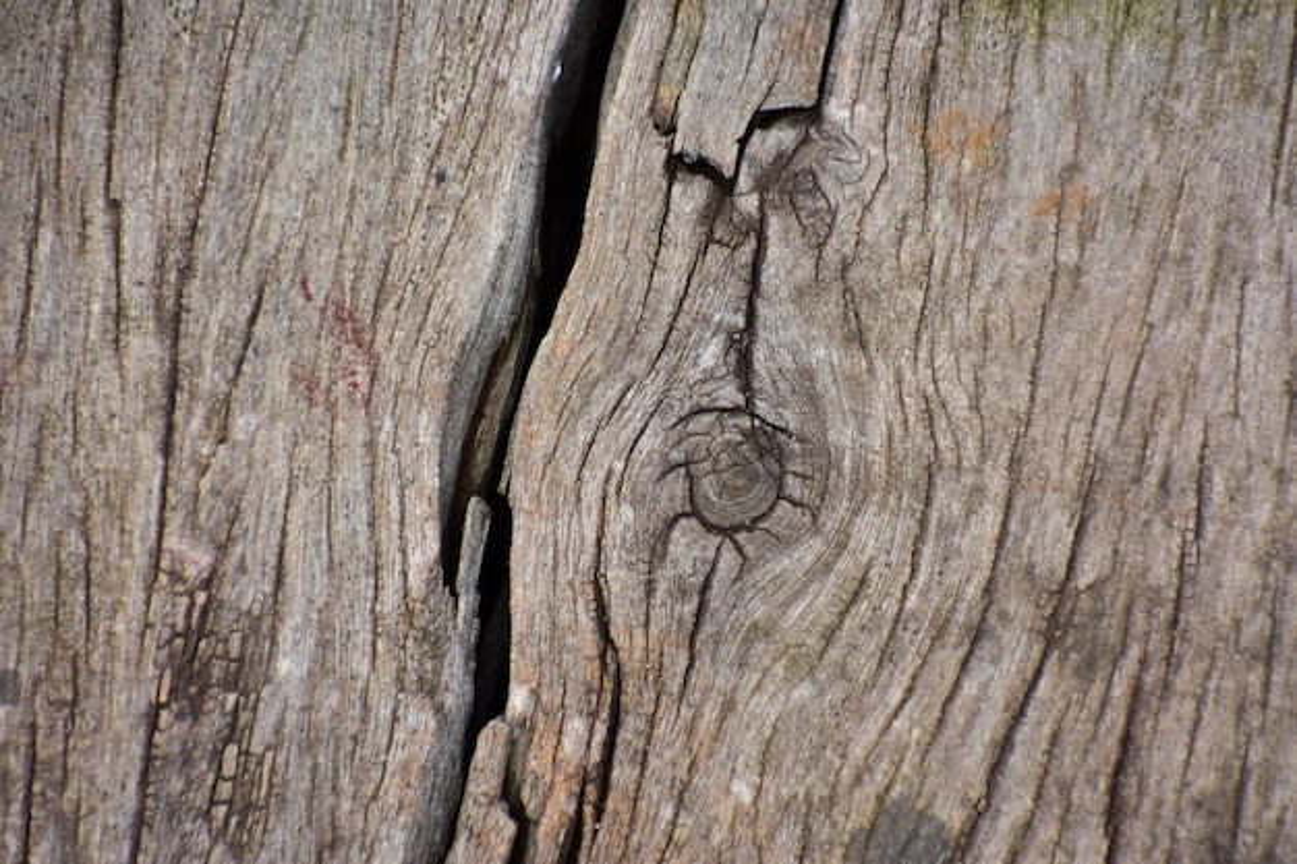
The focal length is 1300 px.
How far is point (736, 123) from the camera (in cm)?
27.5
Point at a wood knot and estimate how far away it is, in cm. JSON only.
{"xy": [732, 469], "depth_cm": 27.3}
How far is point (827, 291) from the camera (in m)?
0.271
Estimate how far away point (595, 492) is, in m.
0.277
